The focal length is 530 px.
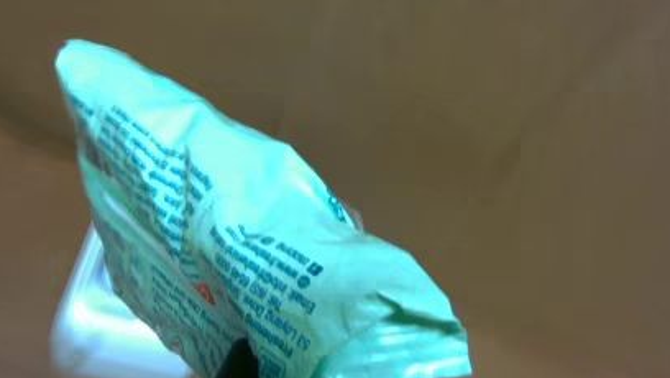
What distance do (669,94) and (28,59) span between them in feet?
1.409

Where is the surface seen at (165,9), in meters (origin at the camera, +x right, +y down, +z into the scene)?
(-0.106, -0.112, 0.322)

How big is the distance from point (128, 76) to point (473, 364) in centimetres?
41.2

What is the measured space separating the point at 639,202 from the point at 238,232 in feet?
1.046

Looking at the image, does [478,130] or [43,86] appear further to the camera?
[43,86]

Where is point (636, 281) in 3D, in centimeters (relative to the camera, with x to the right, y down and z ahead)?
(21.6, 6.6, 39.4)

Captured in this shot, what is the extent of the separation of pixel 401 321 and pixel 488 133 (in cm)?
26.4

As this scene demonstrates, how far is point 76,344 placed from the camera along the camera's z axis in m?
0.339

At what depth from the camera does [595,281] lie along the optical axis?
1.333 ft

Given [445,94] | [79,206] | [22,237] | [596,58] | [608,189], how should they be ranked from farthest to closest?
[79,206], [22,237], [608,189], [445,94], [596,58]

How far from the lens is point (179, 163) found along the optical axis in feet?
0.340

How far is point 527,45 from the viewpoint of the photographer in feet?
0.907

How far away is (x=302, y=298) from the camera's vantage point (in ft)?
0.272

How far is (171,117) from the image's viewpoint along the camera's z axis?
0.109 metres

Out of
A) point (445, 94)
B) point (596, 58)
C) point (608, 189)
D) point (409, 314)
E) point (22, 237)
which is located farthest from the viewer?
point (22, 237)

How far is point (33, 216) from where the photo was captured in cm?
42.0

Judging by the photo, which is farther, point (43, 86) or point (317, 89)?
point (43, 86)

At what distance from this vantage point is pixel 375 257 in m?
0.088

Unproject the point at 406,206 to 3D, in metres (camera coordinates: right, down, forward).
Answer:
(0.052, 0.013, 0.400)

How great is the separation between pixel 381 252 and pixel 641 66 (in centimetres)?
24.2

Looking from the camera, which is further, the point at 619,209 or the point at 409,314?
the point at 619,209

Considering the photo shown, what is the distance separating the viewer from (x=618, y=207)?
0.345 m
